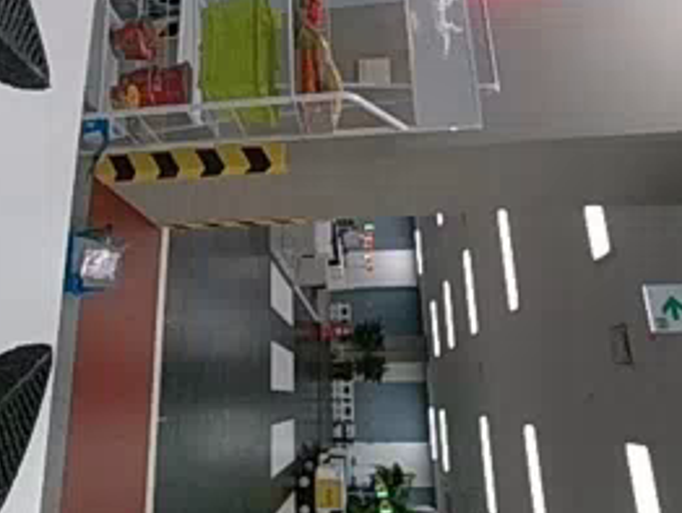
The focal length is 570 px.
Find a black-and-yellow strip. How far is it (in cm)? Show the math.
Position in the image: (227, 160)
Edges: (97, 170), (284, 158)
Size in pixels = √((284 - 97)² + (170 - 158)²) = 187 px
True size ≈ 80.3 cm
Distance = focal length · true size / size in pixels = 570 · 80.3 / 187 = 244.8 cm
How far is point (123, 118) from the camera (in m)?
1.651
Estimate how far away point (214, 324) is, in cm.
422.0
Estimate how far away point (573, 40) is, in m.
2.151
